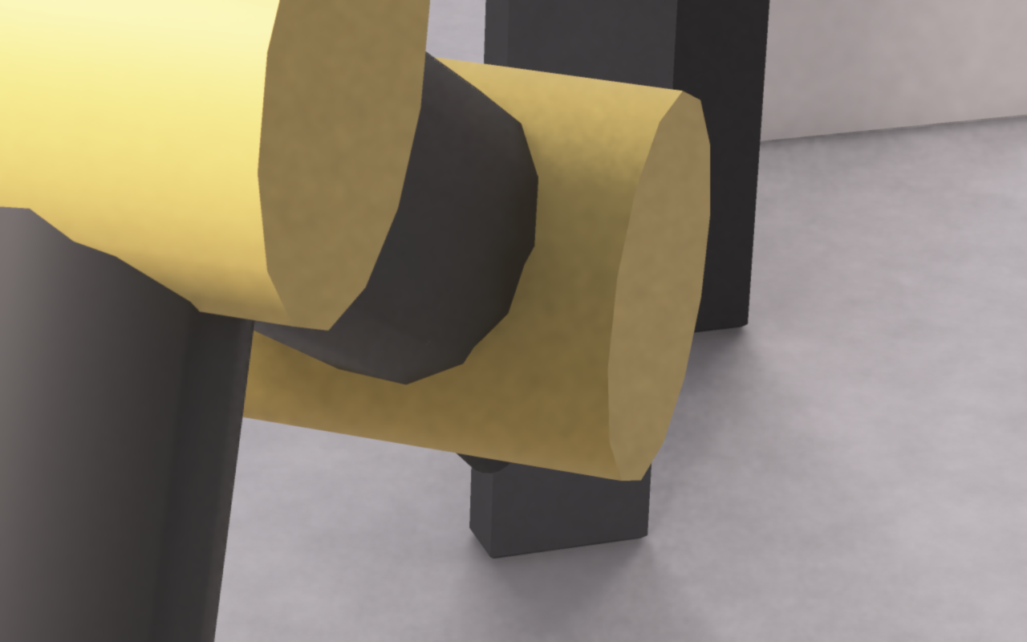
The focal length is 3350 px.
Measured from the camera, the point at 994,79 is 3.47m away.
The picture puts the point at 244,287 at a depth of 0.70m.
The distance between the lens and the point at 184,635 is 0.73m.
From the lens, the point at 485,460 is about 1.07m away.
